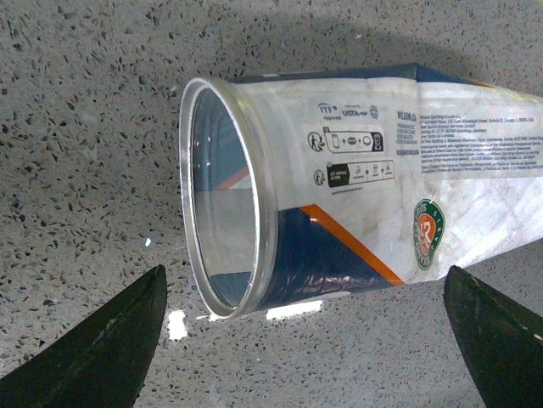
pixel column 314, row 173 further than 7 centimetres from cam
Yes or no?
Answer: yes
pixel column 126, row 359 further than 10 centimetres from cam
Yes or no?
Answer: no
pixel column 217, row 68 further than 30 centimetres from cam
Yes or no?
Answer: no
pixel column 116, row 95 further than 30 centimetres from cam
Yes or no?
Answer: no
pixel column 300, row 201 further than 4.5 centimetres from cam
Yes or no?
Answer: yes
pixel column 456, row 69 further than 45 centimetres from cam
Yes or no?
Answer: no
